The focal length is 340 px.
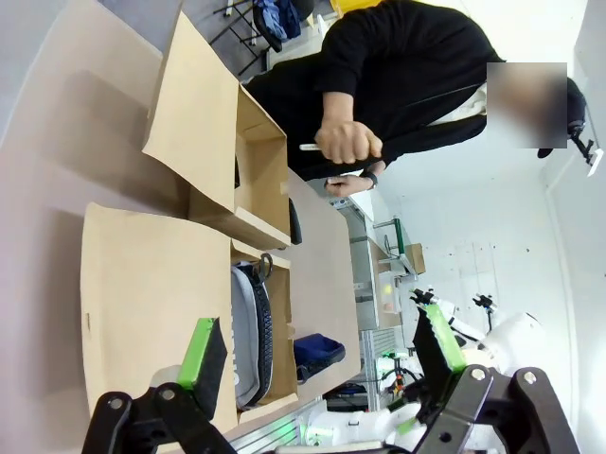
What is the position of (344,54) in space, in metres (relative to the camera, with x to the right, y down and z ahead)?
(0.085, -0.363, 0.635)

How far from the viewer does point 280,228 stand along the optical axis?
24.48 inches

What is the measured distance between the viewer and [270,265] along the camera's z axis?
519 millimetres

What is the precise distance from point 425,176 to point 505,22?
1722mm

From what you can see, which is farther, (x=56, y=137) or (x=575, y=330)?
(x=575, y=330)

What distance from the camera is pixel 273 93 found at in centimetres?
80.3

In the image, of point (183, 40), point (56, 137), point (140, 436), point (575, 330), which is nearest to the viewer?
point (140, 436)

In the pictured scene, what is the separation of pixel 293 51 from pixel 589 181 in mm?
2694

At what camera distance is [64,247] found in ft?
0.968

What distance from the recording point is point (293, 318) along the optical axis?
75.9 centimetres

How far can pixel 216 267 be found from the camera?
402mm

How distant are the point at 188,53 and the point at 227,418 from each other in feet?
1.482

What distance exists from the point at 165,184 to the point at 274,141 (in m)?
0.285

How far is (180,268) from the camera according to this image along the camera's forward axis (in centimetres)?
35.1

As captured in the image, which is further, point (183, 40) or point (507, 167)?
point (507, 167)

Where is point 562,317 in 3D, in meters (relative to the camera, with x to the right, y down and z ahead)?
(2.339, 0.768, 2.394)

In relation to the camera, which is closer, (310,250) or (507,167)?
(310,250)

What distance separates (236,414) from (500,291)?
3.113 m

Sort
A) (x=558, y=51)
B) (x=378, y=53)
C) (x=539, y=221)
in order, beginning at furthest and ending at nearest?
1. (x=539, y=221)
2. (x=558, y=51)
3. (x=378, y=53)

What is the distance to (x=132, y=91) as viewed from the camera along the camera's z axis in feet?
1.345

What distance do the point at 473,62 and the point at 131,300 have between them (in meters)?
0.817

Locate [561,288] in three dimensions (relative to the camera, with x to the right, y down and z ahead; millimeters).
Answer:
(2384, 524, 2495)

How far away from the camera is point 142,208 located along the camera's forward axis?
41.0cm
